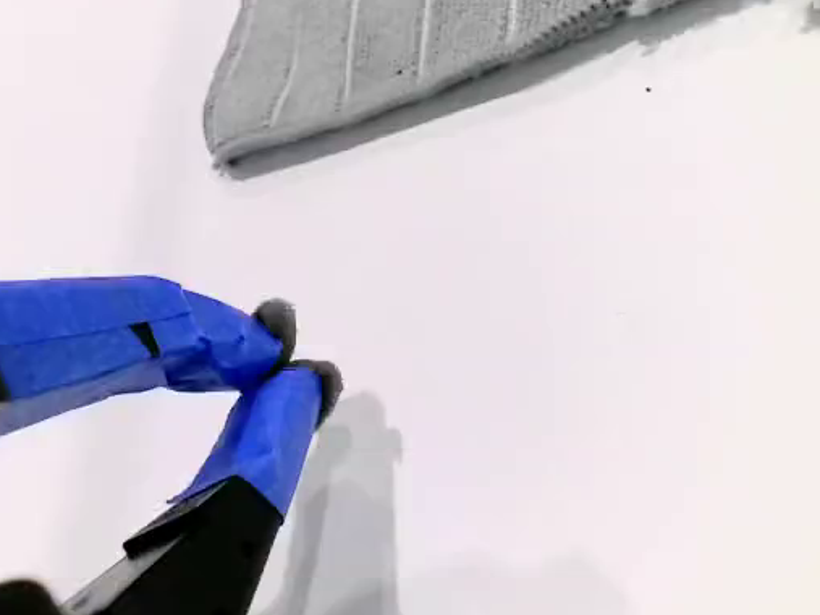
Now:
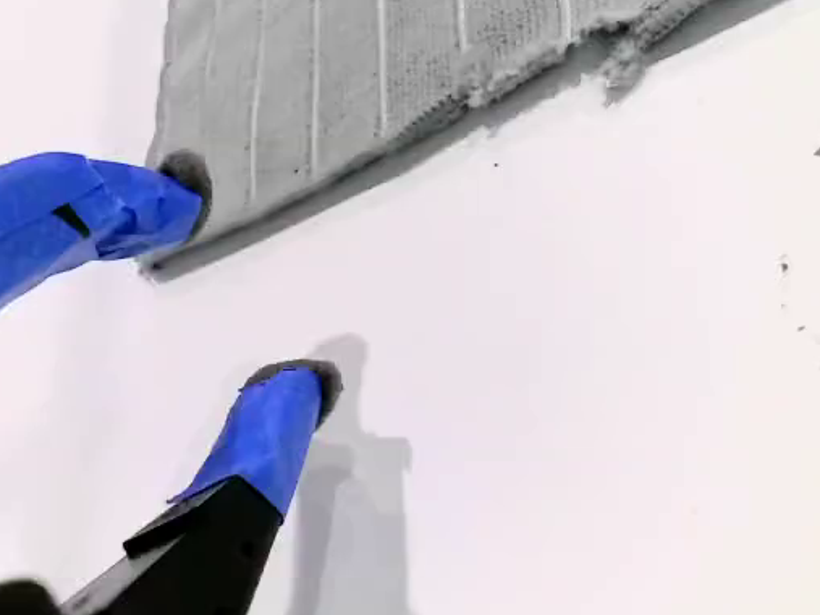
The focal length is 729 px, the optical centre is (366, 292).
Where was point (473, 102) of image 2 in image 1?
[634, 10]
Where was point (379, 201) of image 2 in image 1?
[496, 117]
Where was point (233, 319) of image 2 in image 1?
[312, 231]
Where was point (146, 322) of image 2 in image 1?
[215, 221]
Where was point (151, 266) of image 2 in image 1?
[227, 161]
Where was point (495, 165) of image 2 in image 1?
[647, 89]
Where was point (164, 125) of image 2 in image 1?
[250, 4]
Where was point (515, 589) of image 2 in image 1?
[617, 585]
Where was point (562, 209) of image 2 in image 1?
[731, 153]
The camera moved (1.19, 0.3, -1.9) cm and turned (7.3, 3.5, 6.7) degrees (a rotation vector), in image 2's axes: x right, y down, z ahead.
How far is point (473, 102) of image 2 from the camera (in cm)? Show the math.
Same point in image 1: (634, 10)
Lens distortion: small
Corrected for the turn = (634, 10) rotated by (-7.3, -3.5, -6.7) degrees = (548, 92)
Shift in x = 548 - 473 = 75 px
Pixels from centre = 548 - 366 = 182 px
Depth = (focal length * move right - pixels from centre * move ahead) / shift = (729 * 1.19 - 182 * (-1.9)) / 75 = (867.51 - (-345.8)) / 75 = 1213.31 / 75 = 16.2 cm
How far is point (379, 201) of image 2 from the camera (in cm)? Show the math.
Same point in image 1: (496, 117)
Lens distortion: small
Corrected for the turn = (496, 117) rotated by (-7.3, -3.5, -6.7) degrees = (433, 203)
Shift in x = 433 - 379 = 54 px
Pixels from centre = 433 - 366 = 67 px
Depth = (focal length * move right - pixels from centre * move ahead) / shift = (729 * 1.19 - 67 * (-1.9)) / 54 = (867.51 - (-127.3)) / 54 = 994.81 / 54 = 18.4 cm
